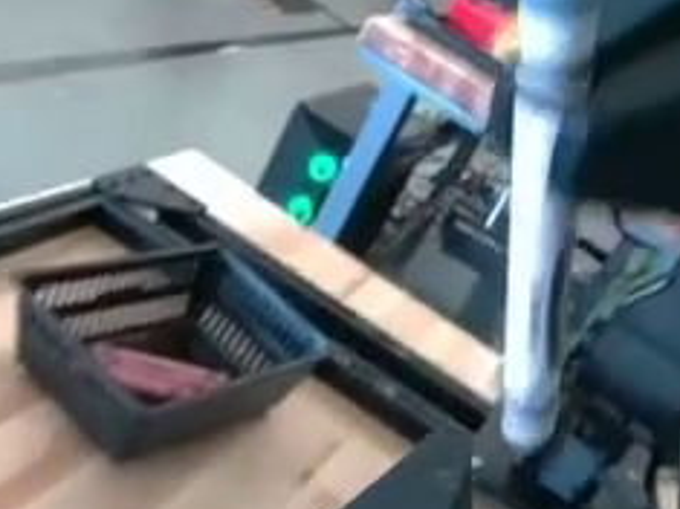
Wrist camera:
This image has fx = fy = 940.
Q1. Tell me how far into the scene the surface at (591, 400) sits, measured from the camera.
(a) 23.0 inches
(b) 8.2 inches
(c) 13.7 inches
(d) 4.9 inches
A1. (a)

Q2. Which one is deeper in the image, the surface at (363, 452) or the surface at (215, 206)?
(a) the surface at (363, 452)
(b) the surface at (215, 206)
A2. (b)

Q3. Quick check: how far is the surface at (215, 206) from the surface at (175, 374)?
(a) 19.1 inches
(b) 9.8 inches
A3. (b)

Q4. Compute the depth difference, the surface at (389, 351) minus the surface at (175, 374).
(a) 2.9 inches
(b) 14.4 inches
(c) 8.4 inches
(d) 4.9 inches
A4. (d)

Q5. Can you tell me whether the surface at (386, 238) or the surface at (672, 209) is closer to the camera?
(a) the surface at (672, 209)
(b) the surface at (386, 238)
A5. (a)

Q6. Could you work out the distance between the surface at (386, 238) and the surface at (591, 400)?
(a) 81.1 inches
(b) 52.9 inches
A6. (a)

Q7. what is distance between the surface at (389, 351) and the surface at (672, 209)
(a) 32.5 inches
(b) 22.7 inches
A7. (b)

